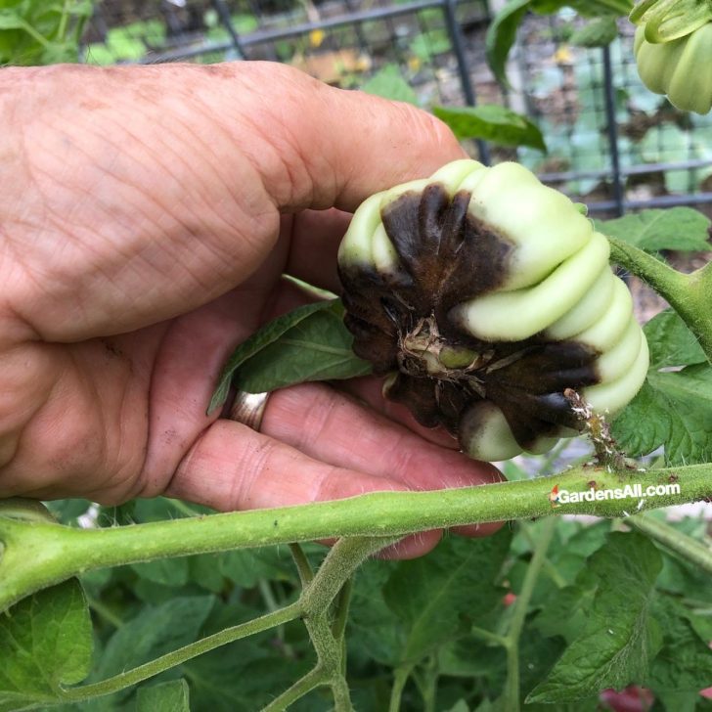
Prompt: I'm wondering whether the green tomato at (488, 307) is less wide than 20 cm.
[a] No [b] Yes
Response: b

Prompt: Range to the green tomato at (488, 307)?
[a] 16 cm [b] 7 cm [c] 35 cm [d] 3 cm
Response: c

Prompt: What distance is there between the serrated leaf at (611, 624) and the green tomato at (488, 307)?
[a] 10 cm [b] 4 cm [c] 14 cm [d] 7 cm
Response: a

